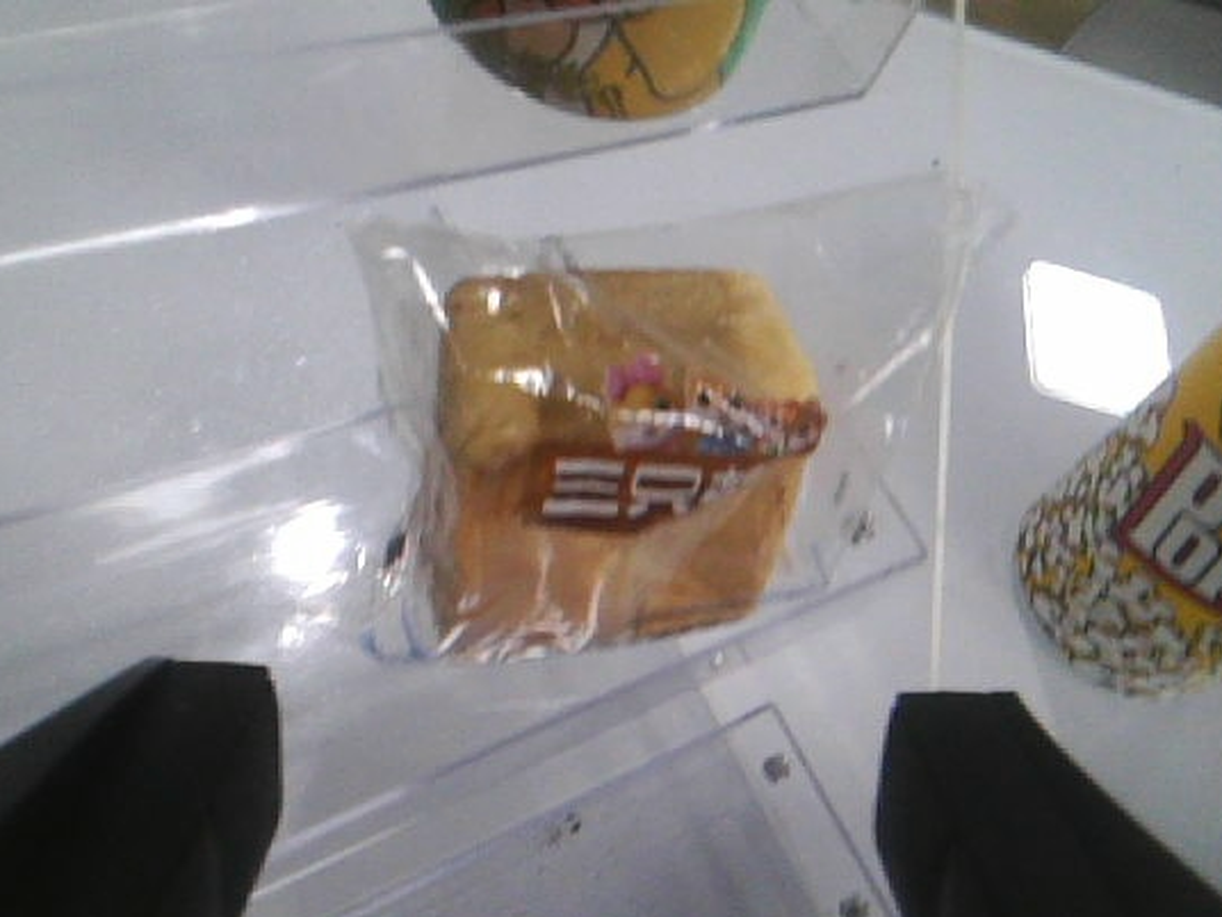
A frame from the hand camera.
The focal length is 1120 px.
**Question:** The bread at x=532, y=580 is the goal; which way does the popcorn cup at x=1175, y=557 move relative to the camera: farther or closer?
**Answer:** Closer

**Question:** With the gripper camera view in mind, would the bread be narrower than 0.044 m? Yes or no?
**Answer:** No

**Question:** To place the popcorn cup at the horizontal centre of the image, should we move it left or right?
**Answer:** Left

**Question:** Imagine someone sliding the popcorn cup over to the bread. Right or left, in the image?
**Answer:** Left

